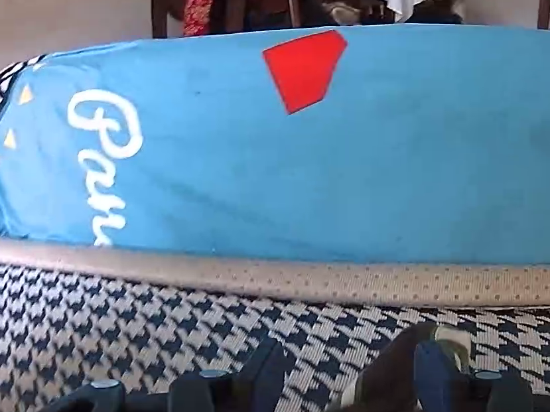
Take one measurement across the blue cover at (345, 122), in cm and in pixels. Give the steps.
True span ≈ 16.5 cm
Opposite edges: (341, 261), (348, 27)
Span in pixels = √((348 - 341)² + (261 - 27)²) = 234 px
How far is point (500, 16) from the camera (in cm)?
336.3
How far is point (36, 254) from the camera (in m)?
0.38
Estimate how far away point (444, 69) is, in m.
0.31
